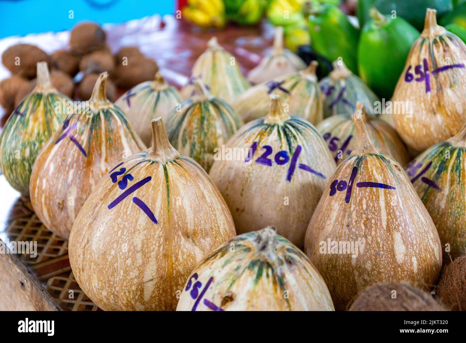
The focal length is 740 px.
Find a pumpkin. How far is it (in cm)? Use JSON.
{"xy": [371, 226], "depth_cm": 105.8}
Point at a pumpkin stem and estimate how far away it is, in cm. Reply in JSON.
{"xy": [362, 133], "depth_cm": 110.8}
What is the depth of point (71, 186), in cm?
121.5
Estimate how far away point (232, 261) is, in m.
0.951
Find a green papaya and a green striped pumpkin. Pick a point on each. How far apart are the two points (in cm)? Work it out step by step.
Green papaya: pixel (384, 52), depth ≈ 147.3 cm
Green striped pumpkin: pixel (79, 158), depth ≈ 121.1 cm
Difference in the image plane ≈ 59.1 cm
Depth difference = 147.3 − 121.1 = 26.2 cm
Straight-line distance = √(difference in the image plane² + depth difference²) = √(59.1² + 26.2²) = 64.6 cm
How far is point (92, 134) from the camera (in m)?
1.212
